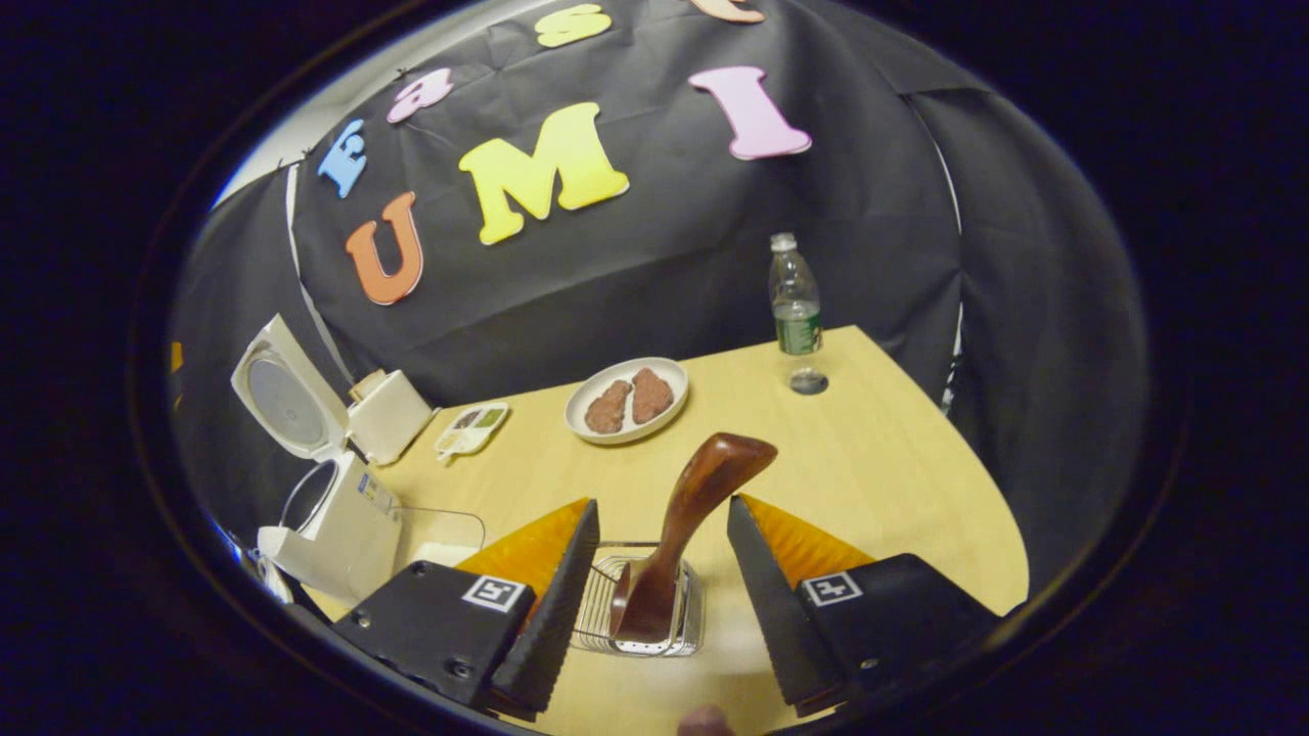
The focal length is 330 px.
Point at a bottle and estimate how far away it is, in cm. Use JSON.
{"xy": [793, 287], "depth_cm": 34.3}
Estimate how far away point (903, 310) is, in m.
0.572
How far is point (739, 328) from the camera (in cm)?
64.4
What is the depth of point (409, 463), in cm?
53.6
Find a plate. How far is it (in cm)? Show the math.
Location: (666, 366)
Edge pixels: (566, 423), (688, 380)
Size in the image = sqrt((688 - 566)**2 + (423 - 380)**2) = 129 px
Real size ~ 20.2 cm
Distance from the camera = focal length * real size / size in the image = 330 * 20.2 / 129 = 51.7 cm
